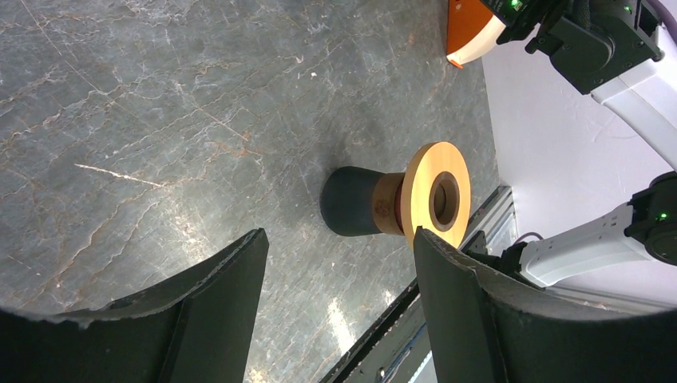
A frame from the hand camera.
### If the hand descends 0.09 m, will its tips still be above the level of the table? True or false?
true

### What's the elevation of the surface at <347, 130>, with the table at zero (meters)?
around 0.000 m

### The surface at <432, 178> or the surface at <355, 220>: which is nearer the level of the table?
the surface at <355, 220>

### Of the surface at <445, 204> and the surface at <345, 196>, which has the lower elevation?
the surface at <345, 196>

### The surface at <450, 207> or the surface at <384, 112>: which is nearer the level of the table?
the surface at <384, 112>

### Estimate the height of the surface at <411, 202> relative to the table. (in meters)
around 0.142 m

